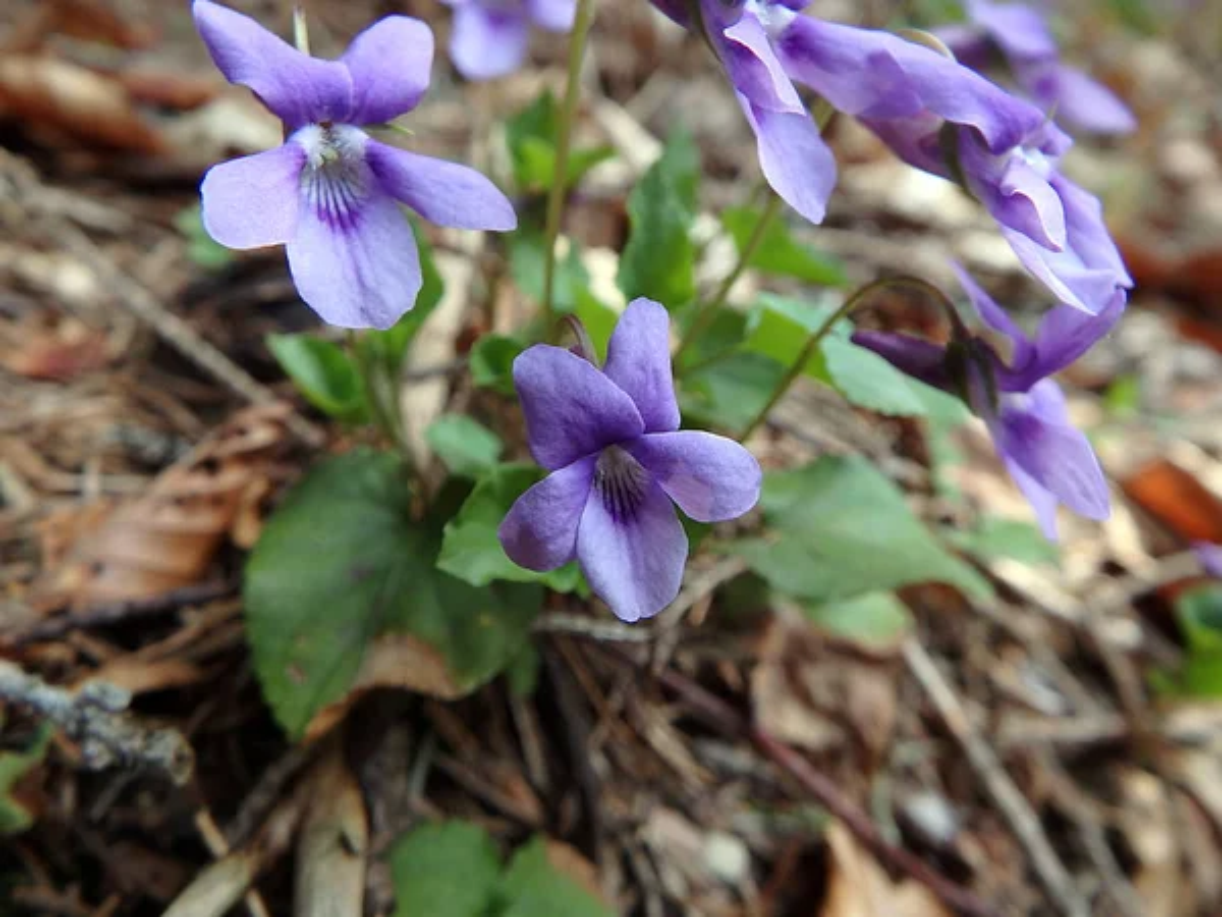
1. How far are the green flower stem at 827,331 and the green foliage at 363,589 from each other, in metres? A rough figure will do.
0.04 m
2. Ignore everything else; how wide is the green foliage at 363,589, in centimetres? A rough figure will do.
2 cm
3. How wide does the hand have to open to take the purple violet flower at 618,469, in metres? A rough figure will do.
0.02 m
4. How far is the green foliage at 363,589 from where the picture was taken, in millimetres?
120 mm
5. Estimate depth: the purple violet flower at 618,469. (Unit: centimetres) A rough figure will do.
10 cm
